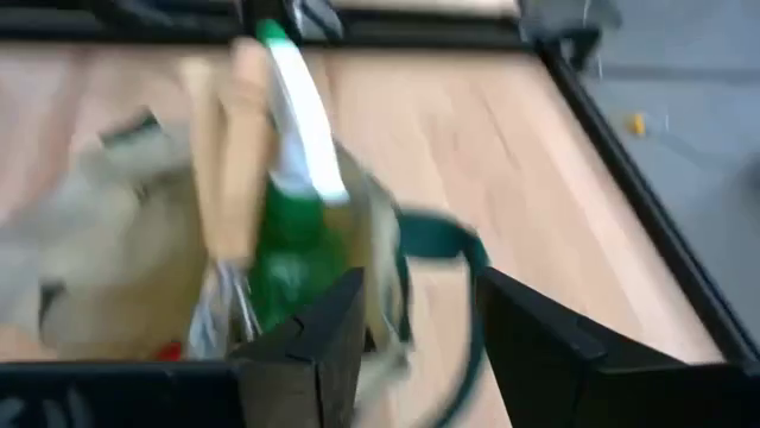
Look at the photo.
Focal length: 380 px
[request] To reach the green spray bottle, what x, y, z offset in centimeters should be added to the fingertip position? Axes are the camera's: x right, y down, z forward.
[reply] (-5.4, -1.4, 7.4)
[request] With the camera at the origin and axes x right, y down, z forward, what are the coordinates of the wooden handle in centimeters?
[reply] (-6.7, -2.7, 17.1)
